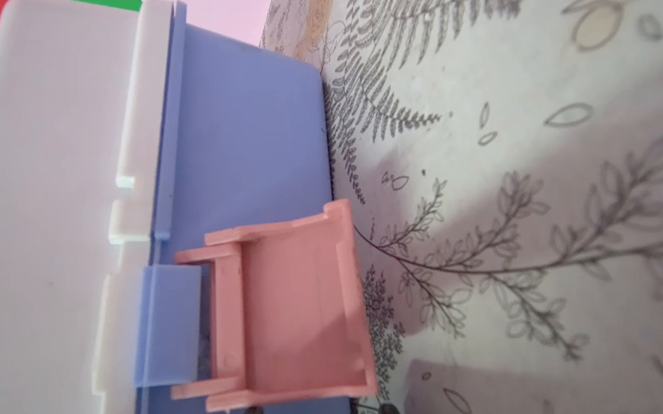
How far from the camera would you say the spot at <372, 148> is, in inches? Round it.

About 5 inches

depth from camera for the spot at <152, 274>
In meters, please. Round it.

About 0.09 meters

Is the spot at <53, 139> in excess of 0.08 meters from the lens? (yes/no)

Yes

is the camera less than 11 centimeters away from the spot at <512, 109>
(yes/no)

Yes

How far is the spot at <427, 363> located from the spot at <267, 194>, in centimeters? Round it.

About 8 centimeters

